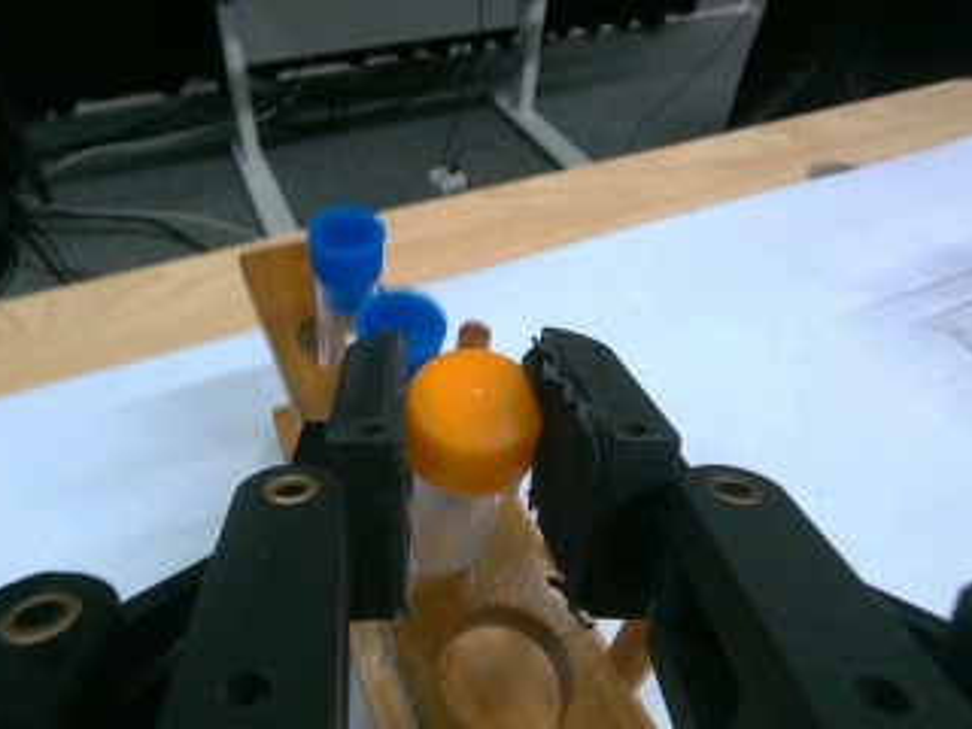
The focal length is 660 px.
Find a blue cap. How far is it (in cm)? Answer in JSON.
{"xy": [344, 229], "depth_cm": 14.2}
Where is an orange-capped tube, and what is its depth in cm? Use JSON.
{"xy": [469, 402], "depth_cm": 9.1}
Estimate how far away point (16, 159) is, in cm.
134.3
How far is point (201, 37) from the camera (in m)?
1.85
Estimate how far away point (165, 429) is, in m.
0.26
